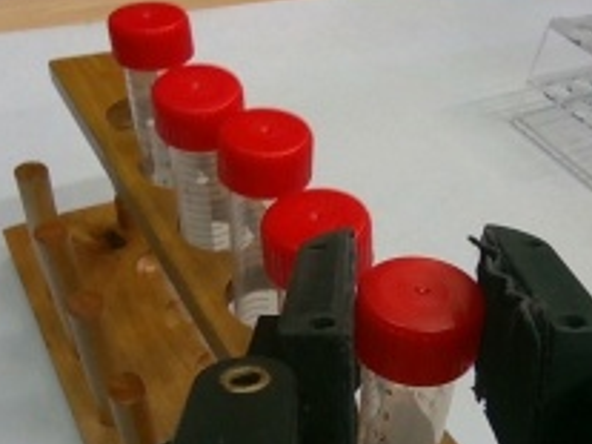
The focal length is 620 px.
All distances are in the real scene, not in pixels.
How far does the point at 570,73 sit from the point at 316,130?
0.617 ft

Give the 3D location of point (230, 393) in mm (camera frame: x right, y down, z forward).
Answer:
(-7, 18, 66)

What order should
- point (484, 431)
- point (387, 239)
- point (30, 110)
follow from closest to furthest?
point (484, 431) < point (387, 239) < point (30, 110)

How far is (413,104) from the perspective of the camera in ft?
1.35

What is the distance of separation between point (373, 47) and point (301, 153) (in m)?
0.35

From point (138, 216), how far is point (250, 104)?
0.21 meters

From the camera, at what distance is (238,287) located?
15.0 centimetres

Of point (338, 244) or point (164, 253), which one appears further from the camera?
point (164, 253)

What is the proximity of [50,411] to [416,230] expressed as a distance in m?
0.19

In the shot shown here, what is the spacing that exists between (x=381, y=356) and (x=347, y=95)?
33.7 cm

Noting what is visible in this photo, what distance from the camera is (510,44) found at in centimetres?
50.0

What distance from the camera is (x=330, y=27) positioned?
480 mm

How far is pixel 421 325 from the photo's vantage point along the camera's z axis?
0.09m

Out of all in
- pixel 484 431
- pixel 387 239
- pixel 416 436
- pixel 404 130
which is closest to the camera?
pixel 416 436

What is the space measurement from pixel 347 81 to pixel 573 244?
0.18 metres

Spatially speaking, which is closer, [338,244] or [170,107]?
[338,244]

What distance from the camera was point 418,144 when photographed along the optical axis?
1.237 feet

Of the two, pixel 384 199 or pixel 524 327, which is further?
pixel 384 199

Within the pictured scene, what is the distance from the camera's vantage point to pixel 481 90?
436mm

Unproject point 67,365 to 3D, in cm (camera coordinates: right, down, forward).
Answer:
(-8.1, 5.2, 22.9)

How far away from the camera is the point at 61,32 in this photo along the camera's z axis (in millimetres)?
426

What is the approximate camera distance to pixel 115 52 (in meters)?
0.17

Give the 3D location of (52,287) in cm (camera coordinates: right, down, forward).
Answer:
(-7.4, 2.1, 19.9)
